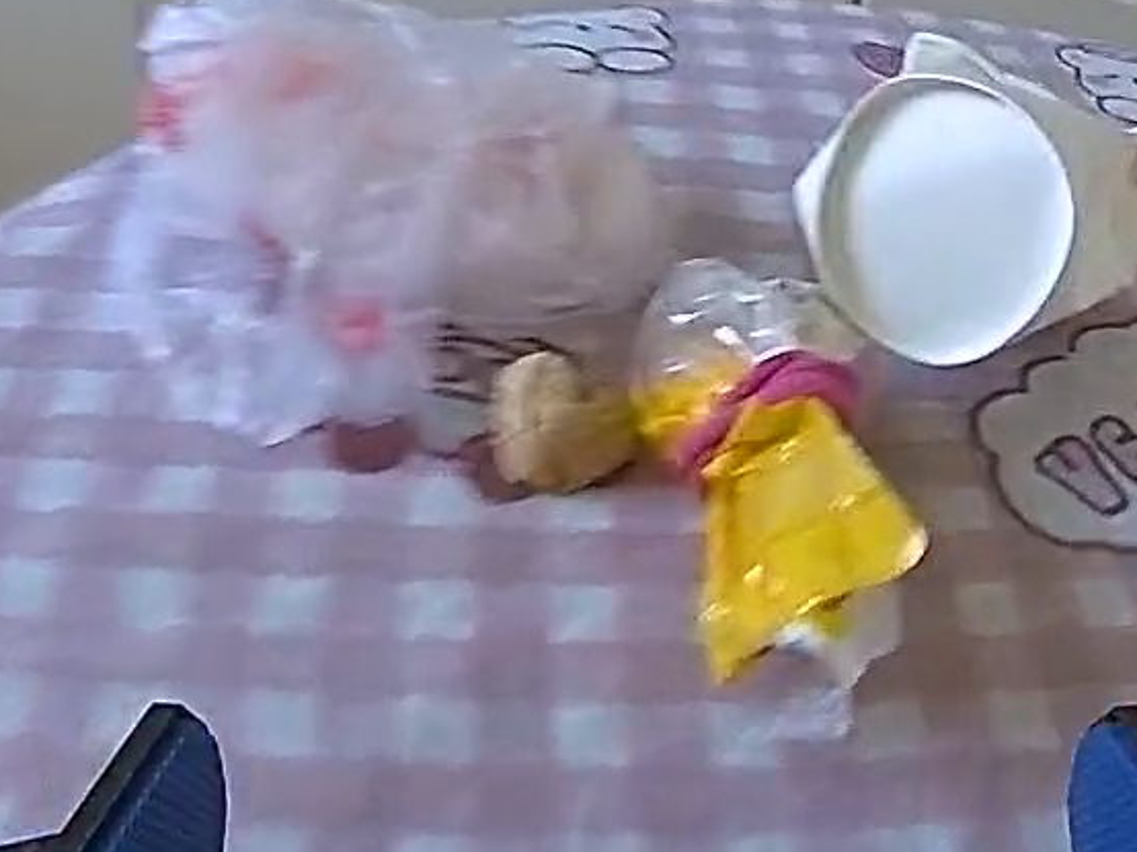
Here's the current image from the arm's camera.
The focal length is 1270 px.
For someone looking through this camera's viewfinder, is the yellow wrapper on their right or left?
right
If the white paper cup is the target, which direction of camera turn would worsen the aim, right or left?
left
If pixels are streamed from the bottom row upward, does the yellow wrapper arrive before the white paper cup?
yes
